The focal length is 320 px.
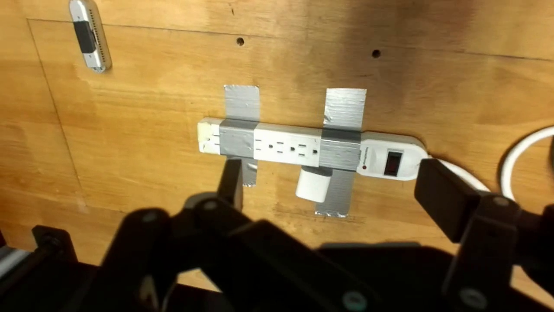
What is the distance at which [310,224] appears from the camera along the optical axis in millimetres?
481

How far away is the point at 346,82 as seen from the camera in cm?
37.8

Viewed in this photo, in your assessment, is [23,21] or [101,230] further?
[101,230]

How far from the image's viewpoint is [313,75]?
15.07 inches

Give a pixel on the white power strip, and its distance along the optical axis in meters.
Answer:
[285,144], 0.401 meters

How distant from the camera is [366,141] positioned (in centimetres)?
37.7

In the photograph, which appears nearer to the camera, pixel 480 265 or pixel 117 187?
pixel 480 265

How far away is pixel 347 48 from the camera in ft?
1.18

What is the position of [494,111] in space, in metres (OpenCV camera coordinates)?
(0.241, -0.051, 0.355)

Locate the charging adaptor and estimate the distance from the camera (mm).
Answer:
(312, 183), 419 mm

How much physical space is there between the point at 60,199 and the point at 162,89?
32.9 centimetres

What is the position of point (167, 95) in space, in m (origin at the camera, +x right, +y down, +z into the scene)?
(-0.153, -0.086, 0.438)

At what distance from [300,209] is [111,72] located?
33.0cm

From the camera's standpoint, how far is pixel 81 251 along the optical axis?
63.9 cm

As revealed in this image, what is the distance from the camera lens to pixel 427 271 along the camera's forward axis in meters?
0.08

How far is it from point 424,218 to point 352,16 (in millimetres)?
279

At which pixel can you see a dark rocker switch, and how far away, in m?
[393,163], 0.374 m

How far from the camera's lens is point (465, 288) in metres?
0.07

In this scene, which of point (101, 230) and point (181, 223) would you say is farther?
point (101, 230)

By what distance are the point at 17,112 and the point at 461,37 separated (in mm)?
640
